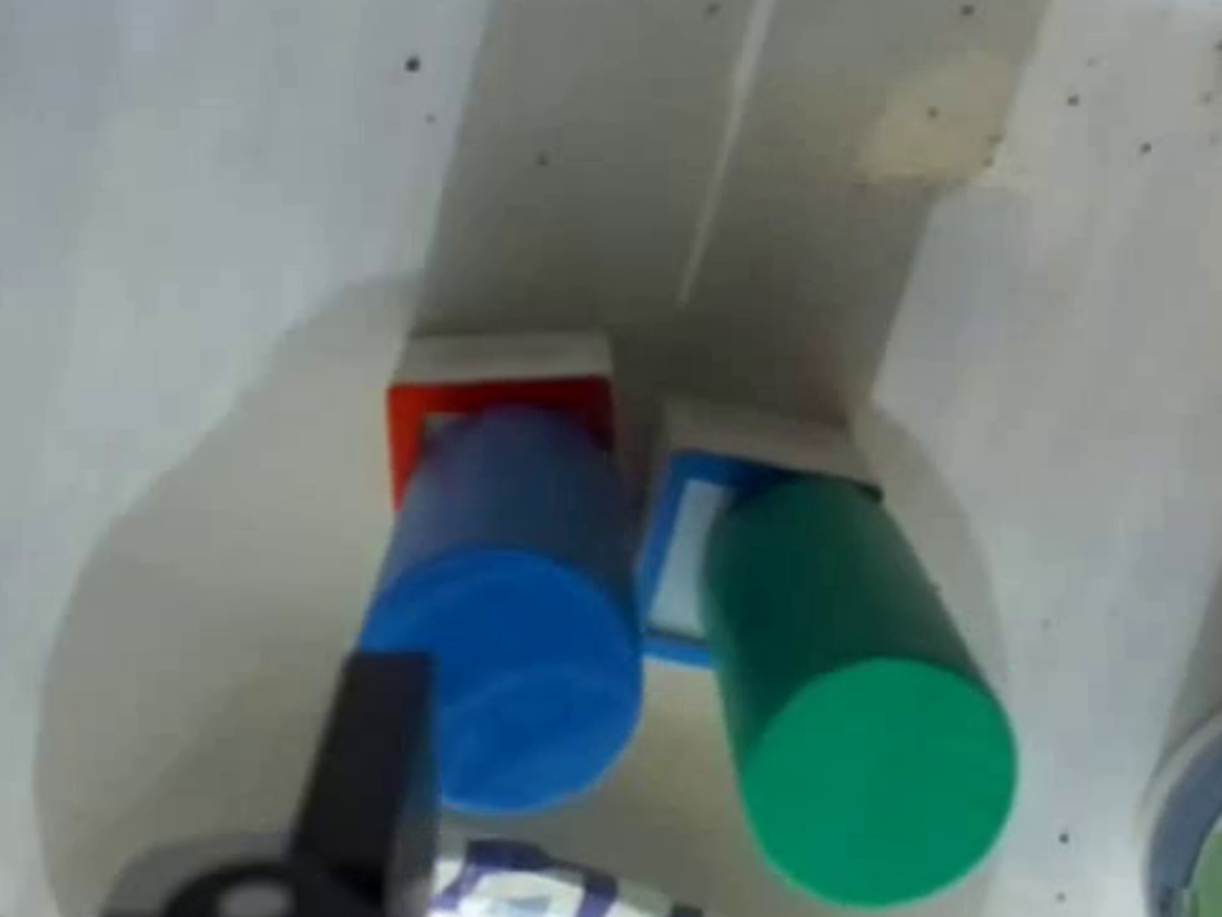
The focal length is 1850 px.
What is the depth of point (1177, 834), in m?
0.27
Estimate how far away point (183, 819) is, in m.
0.29
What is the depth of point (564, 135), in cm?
25.7
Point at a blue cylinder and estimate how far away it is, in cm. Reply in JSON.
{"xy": [501, 597], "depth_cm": 18.3}
